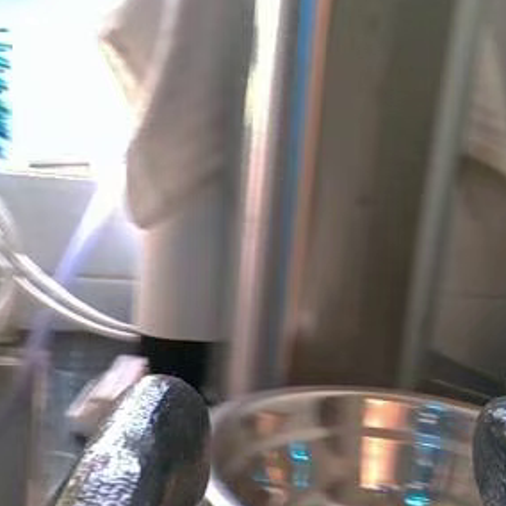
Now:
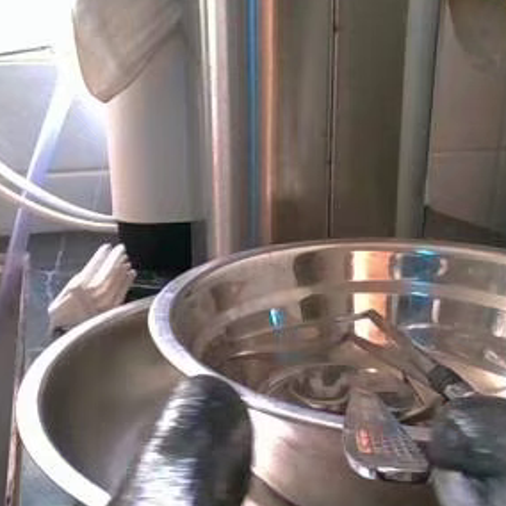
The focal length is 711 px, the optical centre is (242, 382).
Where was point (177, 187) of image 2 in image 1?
[201, 310]
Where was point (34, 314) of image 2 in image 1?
[52, 415]
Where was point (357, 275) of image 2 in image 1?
[370, 421]
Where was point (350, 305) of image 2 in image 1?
[360, 449]
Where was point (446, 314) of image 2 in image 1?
[446, 467]
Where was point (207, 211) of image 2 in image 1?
[229, 337]
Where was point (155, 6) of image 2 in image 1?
[200, 153]
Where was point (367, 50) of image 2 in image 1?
[390, 219]
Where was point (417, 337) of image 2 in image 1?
[421, 488]
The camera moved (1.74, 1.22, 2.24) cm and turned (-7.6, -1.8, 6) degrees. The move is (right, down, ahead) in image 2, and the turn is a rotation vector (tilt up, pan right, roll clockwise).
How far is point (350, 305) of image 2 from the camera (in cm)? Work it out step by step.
In image 1: (360, 449)
Lens distortion: small
Without the rotation = (360, 449) rotated by (7.6, 1.8, -6) degrees = (384, 341)
Parallax in y = 341 − 305 = 36 px
Pixels from centre = 341 − 382 = -41 px
Depth = (focal length × move down − pixels from centre × move ahead) / parallax = (711 × 1.22 − (-41) × 2.24) / 36 = (867.42 − (-91.84)) / 36 = 959.26 / 36 = 26.6 cm
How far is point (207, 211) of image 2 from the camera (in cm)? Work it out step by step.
In image 1: (229, 337)
Lens distortion: small
Without the rotation = (229, 337) rotated by (7.6, 1.8, -6) degrees = (242, 242)
Parallax in x = 242 − 207 = 35 px
Pixels from centre = 242 − 242 = 0 px
Depth = (focal length × move right − pixels from centre × move ahead) / parallax = (711 × 1.74 − 0 × 2.24) / 35 = (1237.14 − 0) / 35 = 1237.14 / 35 = 35.3 cm
